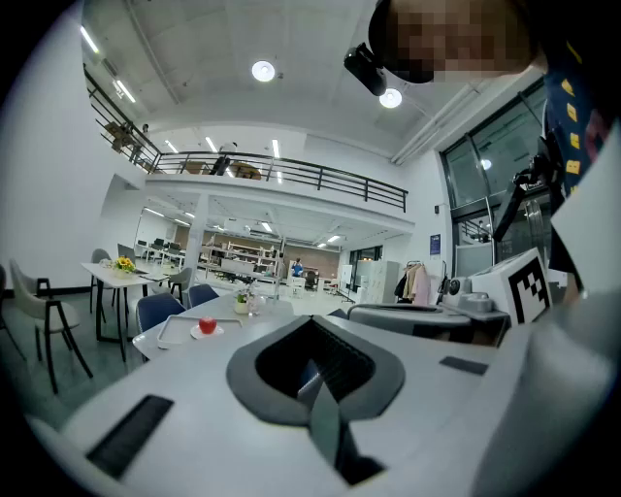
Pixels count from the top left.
Operator: Camera distance of the apple at (206, 324)? Tell me briefly.
Robot: Somewhere near 0.50 metres.
Operator: camera to the spot at pixel (208, 177) distance pls
Tell me briefly.
Robot: 2.87 metres from the camera.
Operator: What's the depth of the spot at pixel (195, 159) in this frame? Tell me briefly.
Robot: Estimated at 3.29 metres.
Operator: Distance from camera: which is greater, the spot at pixel (202, 190) or the spot at pixel (274, 215)? Tell me briefly.
Robot: Farther: the spot at pixel (274, 215)
Operator: Compute the norm of the vector from the spot at pixel (376, 284) to the apple at (206, 324). Answer in a sentence.
Robot: They're about 4.52 metres apart.
